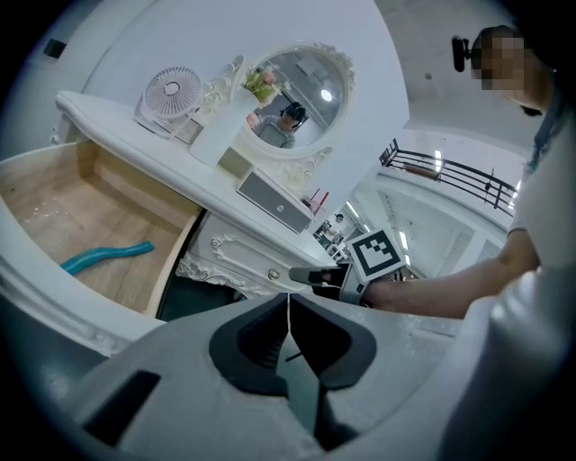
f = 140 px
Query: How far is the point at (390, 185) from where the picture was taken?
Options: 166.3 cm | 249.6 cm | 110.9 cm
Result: 249.6 cm
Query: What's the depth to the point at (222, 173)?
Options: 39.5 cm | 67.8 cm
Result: 39.5 cm
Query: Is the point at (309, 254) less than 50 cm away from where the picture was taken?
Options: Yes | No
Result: Yes
